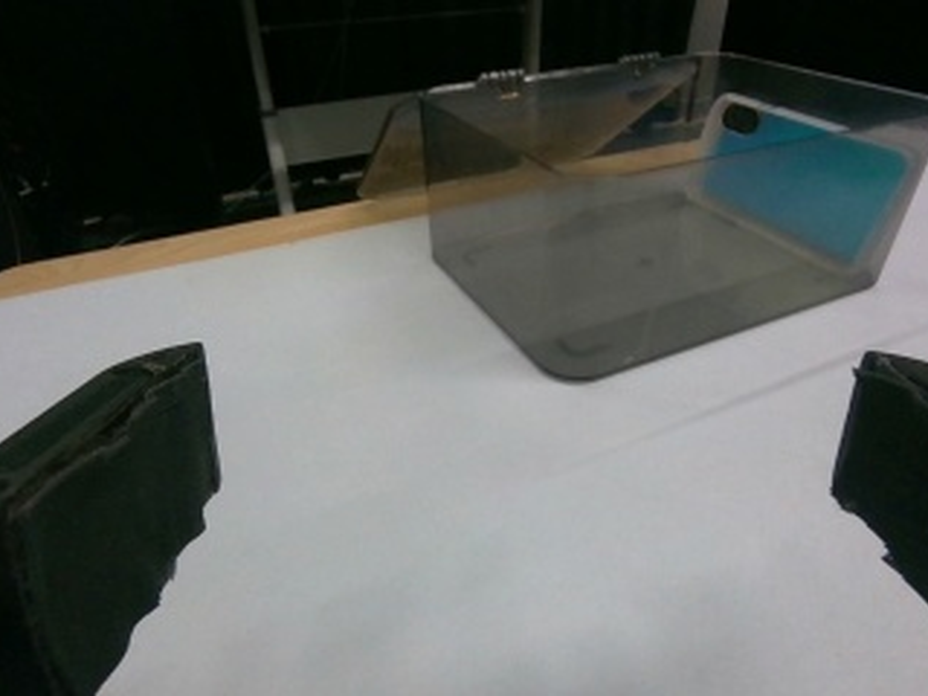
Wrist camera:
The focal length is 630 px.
To pick up the case at (668,195), how wide is it across?
A. 428 millimetres B. 258 millimetres
Answer: B.
Camera-to-case at (668,195) range?
A. 542 millimetres B. 2473 millimetres C. 254 millimetres D. 1158 millimetres
Answer: C.
Can you tell how far the phone is from the camera?
A. 488 millimetres B. 833 millimetres C. 286 millimetres
Answer: C.
